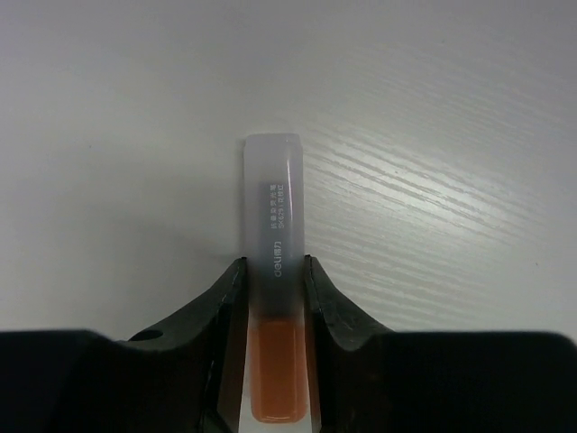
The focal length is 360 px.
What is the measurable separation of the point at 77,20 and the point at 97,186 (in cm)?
6.6

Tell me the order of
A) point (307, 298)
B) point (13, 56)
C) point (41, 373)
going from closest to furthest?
point (41, 373) < point (307, 298) < point (13, 56)

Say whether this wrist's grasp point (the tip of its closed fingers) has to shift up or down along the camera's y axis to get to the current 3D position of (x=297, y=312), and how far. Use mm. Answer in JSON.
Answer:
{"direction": "down", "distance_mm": 18}

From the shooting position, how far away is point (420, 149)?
0.15 metres

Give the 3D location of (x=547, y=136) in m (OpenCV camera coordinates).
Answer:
(0.109, -0.035, 0.149)

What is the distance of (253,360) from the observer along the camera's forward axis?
0.14 metres

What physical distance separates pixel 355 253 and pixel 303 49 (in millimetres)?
86

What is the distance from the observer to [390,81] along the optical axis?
145 mm

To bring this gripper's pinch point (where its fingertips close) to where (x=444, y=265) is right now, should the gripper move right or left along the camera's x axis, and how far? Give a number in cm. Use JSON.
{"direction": "right", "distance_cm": 7.0}

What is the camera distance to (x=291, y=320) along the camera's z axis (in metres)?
0.14

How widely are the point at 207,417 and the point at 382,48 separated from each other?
0.467 feet

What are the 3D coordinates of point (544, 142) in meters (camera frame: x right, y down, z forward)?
(0.108, -0.033, 0.149)

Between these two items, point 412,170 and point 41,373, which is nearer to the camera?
point 41,373

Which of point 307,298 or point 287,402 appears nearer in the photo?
point 307,298

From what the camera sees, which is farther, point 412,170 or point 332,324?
point 412,170

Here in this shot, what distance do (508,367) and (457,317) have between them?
135 mm

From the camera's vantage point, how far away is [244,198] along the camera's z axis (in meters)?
0.14

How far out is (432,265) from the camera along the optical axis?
15.0 centimetres

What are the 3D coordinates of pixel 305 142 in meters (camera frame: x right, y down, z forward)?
(0.006, -0.031, 0.145)

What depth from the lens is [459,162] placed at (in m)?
0.15

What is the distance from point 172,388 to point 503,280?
0.15 m

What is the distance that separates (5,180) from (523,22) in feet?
0.72

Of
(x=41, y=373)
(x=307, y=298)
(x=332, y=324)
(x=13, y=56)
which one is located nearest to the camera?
(x=41, y=373)

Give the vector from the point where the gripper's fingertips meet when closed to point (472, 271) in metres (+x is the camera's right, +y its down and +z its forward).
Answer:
(0.083, 0.003, 0.002)

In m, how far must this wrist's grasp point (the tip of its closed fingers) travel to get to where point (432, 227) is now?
0.07

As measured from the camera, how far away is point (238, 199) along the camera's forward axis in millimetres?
145

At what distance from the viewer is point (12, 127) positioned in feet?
0.46
